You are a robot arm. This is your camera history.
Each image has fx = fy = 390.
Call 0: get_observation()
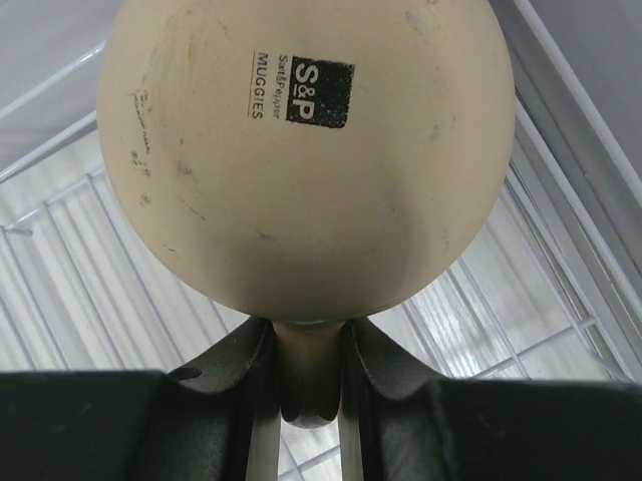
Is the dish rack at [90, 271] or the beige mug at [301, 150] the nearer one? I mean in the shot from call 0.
the beige mug

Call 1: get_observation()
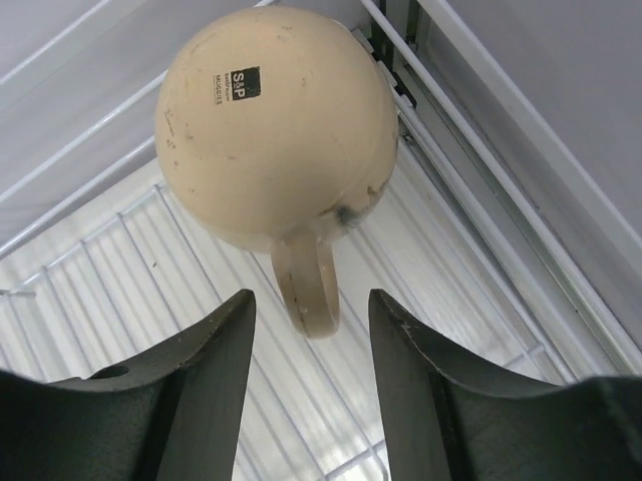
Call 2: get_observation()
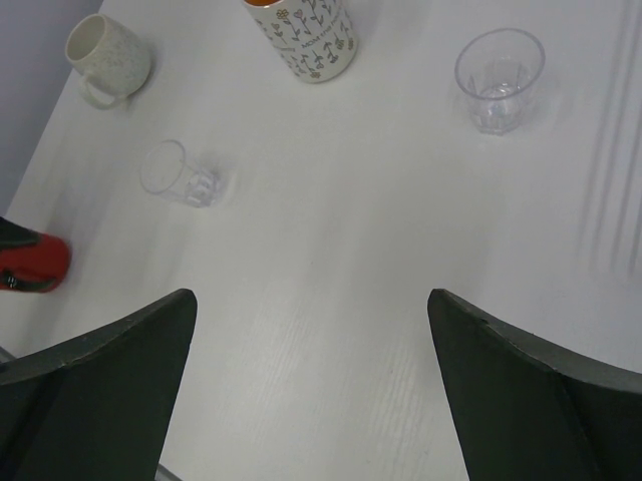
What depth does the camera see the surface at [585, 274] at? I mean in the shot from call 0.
approx. 7.9 in

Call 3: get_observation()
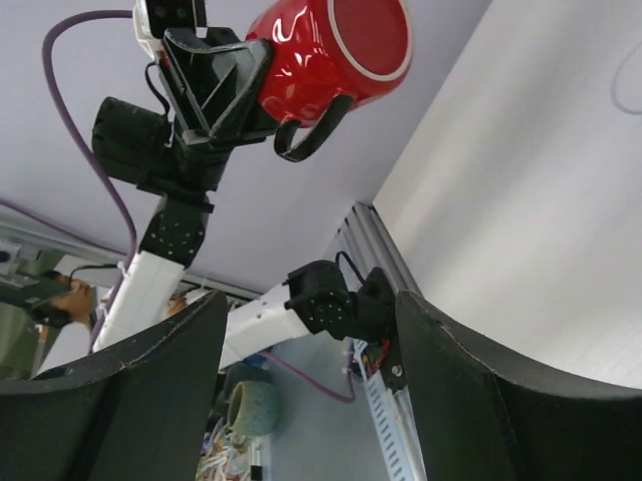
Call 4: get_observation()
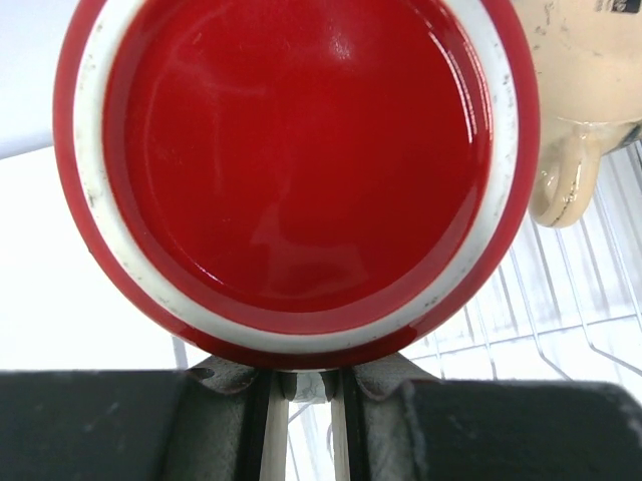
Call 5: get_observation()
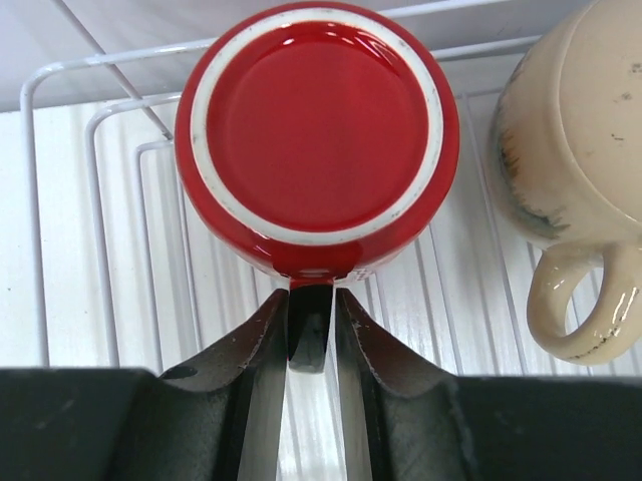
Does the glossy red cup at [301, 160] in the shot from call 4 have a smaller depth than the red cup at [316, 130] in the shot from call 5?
yes

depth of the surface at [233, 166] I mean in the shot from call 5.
approx. 4.1 in

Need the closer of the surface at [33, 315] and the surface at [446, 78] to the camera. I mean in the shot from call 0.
the surface at [446, 78]

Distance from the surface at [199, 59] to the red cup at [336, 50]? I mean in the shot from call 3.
approx. 5.2 in

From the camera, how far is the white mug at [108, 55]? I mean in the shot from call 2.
approx. 20.5 in

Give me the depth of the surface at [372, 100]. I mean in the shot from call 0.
approx. 2.9 in

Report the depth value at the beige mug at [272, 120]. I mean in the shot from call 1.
approx. 5.1 in

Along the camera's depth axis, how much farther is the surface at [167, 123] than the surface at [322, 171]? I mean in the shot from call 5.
approx. 4.4 in

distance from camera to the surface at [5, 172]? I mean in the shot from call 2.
approx. 26.9 in

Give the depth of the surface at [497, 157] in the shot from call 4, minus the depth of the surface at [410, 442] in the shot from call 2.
-9.6 in

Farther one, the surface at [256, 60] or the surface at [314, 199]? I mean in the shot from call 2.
the surface at [256, 60]

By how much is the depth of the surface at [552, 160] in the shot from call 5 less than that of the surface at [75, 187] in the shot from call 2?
18.3 in

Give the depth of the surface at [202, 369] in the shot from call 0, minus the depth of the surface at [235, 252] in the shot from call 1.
-6.6 in

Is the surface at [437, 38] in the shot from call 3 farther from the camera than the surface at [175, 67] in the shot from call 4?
yes

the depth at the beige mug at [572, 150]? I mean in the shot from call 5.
approx. 4.7 in

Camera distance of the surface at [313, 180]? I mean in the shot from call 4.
approx. 3.3 in

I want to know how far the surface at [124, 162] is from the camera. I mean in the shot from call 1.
approx. 9.9 in

